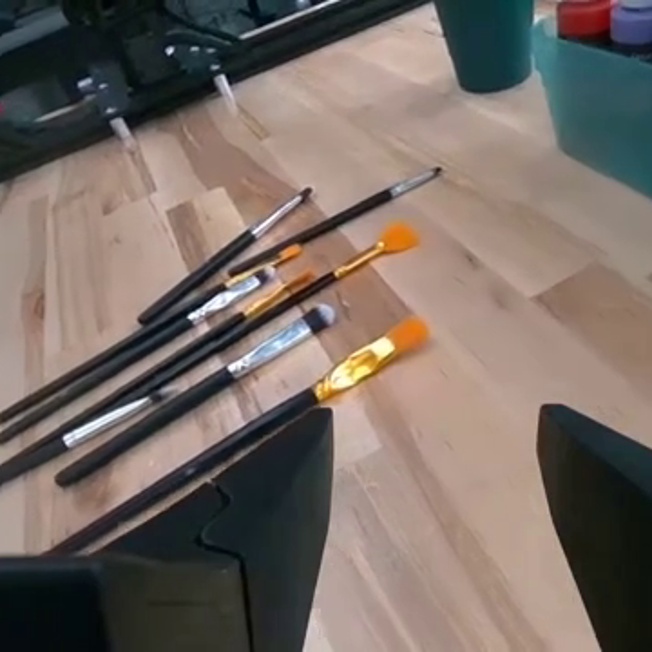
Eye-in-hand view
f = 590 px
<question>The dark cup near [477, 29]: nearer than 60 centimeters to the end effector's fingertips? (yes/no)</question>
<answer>yes</answer>
